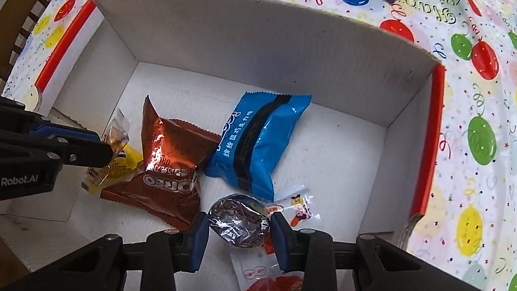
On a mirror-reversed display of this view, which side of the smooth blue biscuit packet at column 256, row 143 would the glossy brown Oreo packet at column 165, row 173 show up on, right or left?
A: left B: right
B
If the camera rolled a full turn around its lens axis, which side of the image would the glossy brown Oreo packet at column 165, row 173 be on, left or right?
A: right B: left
B
